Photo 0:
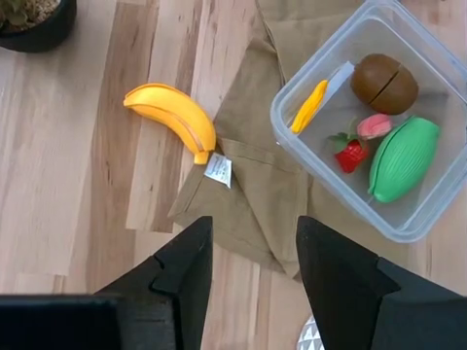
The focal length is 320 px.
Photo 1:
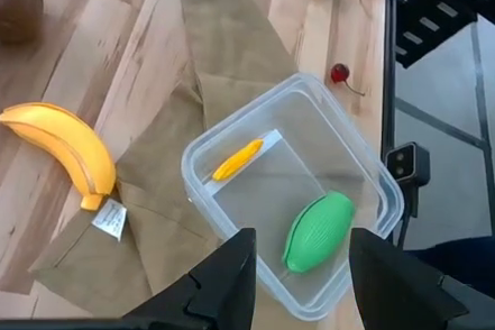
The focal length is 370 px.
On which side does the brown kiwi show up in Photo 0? right
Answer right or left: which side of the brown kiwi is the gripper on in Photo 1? right
